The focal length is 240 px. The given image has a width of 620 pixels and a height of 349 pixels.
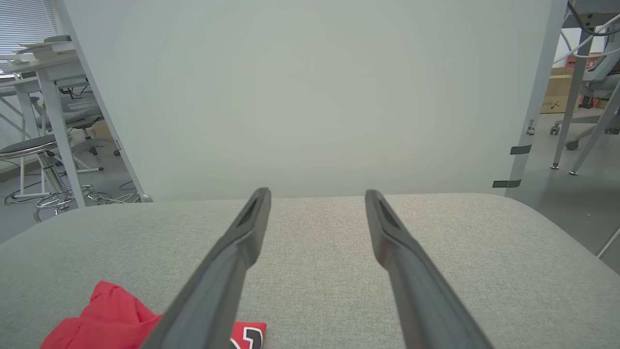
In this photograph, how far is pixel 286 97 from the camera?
2.031 feet

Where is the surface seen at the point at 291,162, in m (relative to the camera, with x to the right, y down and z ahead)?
(-0.049, -0.031, 0.698)

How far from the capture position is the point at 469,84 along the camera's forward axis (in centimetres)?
52.4

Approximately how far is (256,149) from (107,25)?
1.718 feet

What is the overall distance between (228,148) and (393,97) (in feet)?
1.587

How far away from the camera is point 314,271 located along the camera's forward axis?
305mm

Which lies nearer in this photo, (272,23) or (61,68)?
(272,23)

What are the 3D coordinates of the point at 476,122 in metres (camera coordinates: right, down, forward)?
(0.398, -0.120, 0.556)

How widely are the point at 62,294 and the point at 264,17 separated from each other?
626mm

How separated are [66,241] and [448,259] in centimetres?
65.1

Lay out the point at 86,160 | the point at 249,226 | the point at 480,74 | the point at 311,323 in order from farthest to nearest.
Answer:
the point at 86,160 → the point at 480,74 → the point at 311,323 → the point at 249,226

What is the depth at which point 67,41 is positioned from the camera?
67.2 cm

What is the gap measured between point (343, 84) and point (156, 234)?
50.7cm

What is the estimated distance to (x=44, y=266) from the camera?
0.366 m

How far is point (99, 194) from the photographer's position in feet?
5.184

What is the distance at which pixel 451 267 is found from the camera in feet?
0.954

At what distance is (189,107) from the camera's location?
0.687m

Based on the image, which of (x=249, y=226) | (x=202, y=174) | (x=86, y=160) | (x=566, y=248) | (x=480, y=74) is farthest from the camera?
(x=86, y=160)

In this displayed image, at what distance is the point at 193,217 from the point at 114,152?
290.6 centimetres

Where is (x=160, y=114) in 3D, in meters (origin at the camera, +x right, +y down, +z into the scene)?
(-0.450, -0.180, 0.716)

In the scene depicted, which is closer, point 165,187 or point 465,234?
point 465,234

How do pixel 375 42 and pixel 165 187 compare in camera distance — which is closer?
pixel 375 42

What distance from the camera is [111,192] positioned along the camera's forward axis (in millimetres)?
1609
